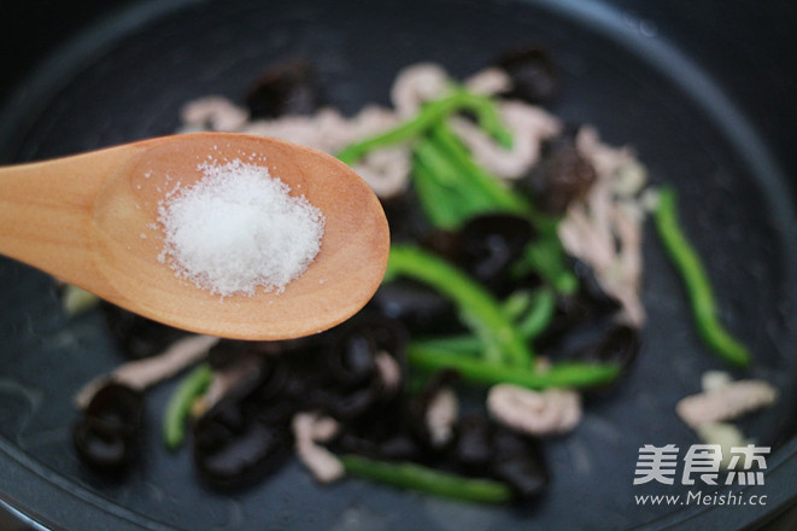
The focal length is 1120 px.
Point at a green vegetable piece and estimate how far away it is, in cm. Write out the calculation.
Location: (511, 374)
Edge pixels: (408, 357), (613, 379)
Apparent span = sqrt((613 - 408)^2 + (379 - 357)^2) = 206 px
Real span: about 6.2 cm
Distance from the camera = focal length * real span / apparent span = 1120 * 6.2 / 206 = 33.7 cm
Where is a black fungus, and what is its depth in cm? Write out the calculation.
Location: (238, 447)
Edge pixels: (194, 444), (289, 450)
Apparent span = sqrt((289 - 194)^2 + (450 - 444)^2) = 95 px
Real span: about 2.7 cm
Distance from the camera = focal length * real span / apparent span = 1120 * 2.7 / 95 = 31.8 cm
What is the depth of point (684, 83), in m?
0.44
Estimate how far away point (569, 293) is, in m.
0.35
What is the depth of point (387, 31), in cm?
44.5
